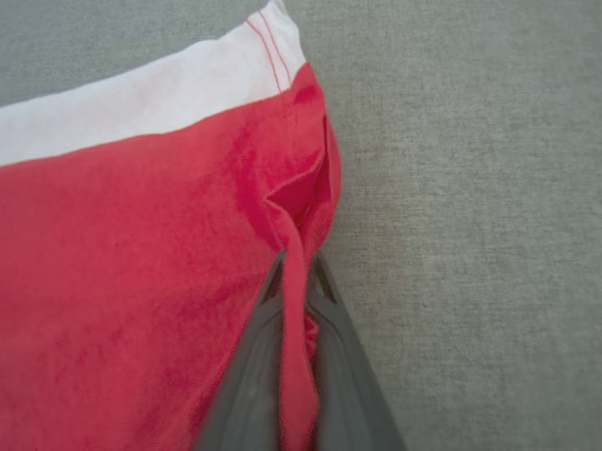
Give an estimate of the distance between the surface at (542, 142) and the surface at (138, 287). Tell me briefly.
6 inches
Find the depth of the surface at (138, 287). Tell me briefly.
It's roughly 4 inches from the lens.
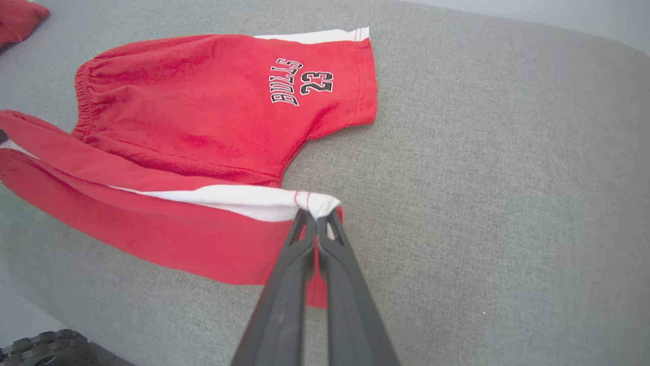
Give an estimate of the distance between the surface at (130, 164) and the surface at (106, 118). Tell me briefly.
3 inches
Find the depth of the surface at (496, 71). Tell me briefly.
It's roughly 10 inches from the lens.
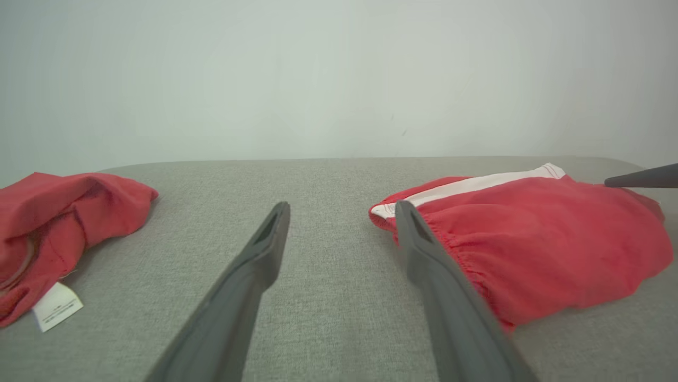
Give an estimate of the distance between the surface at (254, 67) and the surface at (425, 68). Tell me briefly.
13 inches
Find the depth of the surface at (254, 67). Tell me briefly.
It's roughly 19 inches from the lens.
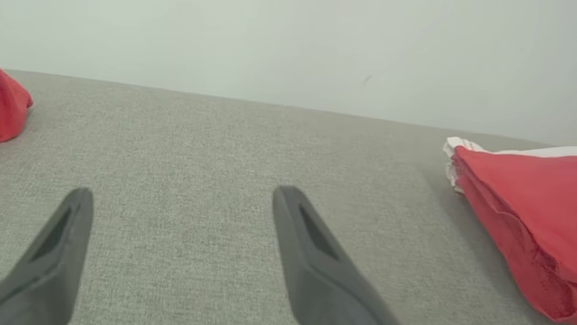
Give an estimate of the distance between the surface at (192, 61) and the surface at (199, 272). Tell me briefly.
18 inches
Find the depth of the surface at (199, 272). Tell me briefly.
It's roughly 9 inches from the lens.
